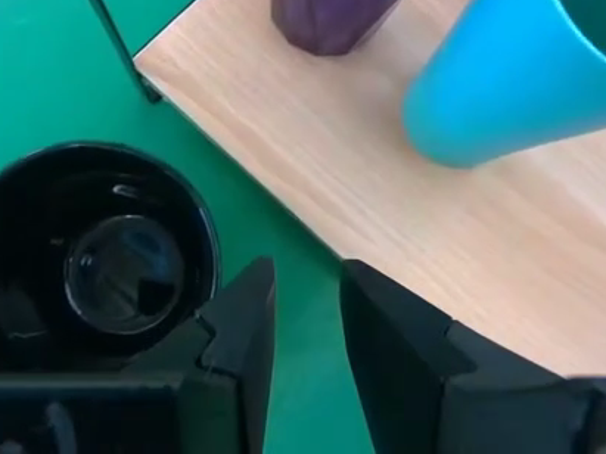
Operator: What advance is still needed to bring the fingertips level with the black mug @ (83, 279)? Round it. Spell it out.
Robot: Fourteen centimetres
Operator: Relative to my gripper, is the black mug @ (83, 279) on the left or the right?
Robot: Left
